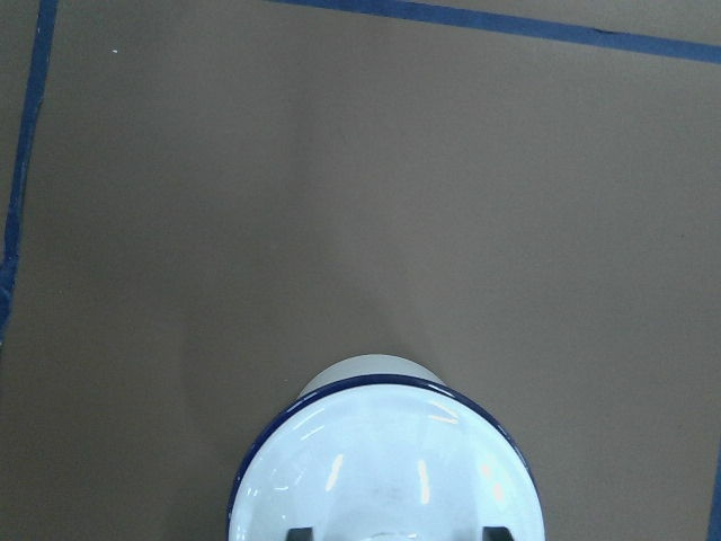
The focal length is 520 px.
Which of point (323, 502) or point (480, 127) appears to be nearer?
point (323, 502)

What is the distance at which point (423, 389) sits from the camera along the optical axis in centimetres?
17.1

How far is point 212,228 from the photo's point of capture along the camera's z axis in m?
0.282

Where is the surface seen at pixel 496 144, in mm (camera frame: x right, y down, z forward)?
(73, -69, 282)

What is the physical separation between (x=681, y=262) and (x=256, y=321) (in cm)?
23.1

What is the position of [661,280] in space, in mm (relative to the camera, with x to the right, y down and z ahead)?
(162, 4, 281)

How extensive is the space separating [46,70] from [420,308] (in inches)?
9.48

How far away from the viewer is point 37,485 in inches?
11.06

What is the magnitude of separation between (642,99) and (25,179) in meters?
0.337

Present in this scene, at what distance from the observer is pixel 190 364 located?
28.1 cm

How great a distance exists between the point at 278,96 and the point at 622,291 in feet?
0.698

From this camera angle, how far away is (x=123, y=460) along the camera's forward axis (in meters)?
0.281

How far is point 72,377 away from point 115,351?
2.7cm

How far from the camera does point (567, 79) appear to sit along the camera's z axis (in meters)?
0.282

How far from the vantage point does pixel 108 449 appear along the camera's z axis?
281mm

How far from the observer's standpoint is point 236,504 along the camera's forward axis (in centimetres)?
17.5

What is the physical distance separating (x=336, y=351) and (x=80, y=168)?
0.557 ft

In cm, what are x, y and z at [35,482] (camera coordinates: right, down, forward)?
(-17.5, 11.3, 28.1)

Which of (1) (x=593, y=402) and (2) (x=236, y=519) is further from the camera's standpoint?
(1) (x=593, y=402)

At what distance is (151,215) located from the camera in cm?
28.2

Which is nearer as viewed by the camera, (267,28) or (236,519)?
(236,519)
